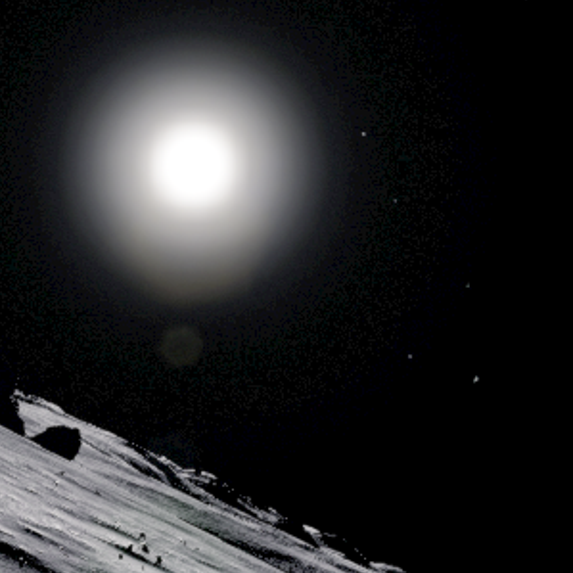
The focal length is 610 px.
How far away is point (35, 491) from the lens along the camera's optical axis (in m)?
5.25

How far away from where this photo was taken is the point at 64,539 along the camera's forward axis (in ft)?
11.8

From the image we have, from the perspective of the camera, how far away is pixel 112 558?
12.3 feet

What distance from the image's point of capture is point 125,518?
679 cm

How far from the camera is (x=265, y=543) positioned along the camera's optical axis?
75.4 metres

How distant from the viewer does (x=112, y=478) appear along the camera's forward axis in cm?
7106

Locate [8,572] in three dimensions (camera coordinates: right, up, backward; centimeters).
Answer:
(-119, -124, -232)

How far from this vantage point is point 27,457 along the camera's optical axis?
28.1 ft

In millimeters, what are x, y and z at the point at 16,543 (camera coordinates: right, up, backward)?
(-1422, -1362, -2868)

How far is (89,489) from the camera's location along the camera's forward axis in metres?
8.12

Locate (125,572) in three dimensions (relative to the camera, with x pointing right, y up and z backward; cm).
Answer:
(-100, -181, -350)

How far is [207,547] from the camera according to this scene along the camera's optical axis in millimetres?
8115
